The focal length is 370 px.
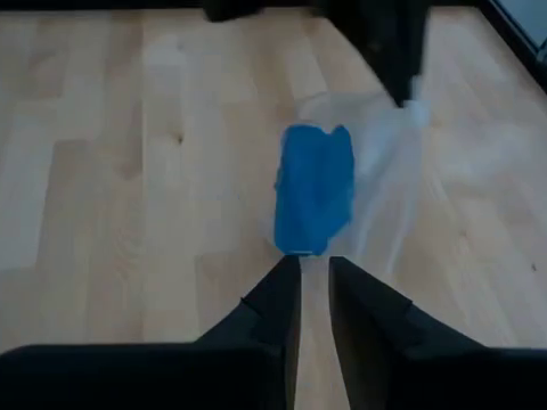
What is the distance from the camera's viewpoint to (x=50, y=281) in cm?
29.9

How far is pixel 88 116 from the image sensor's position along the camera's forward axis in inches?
15.59

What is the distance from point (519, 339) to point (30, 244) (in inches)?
16.61

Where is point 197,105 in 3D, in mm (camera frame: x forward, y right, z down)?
(418, -86, -113)

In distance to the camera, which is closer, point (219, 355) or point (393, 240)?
point (219, 355)

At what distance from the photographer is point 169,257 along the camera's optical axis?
1.044 feet

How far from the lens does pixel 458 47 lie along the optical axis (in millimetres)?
527

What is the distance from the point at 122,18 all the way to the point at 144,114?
183mm

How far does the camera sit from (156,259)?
31.7cm

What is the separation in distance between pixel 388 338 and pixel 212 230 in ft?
0.932

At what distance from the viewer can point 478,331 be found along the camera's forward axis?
305 mm

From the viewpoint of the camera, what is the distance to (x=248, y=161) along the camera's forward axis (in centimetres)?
38.1

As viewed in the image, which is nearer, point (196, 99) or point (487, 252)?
point (487, 252)

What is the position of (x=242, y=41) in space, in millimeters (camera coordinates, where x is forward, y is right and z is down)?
(487, -41, -216)

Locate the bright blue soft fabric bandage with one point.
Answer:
[312, 187]

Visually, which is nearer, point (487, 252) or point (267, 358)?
point (267, 358)

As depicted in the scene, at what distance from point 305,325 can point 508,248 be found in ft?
0.709

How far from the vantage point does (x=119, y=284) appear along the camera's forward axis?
30.3cm
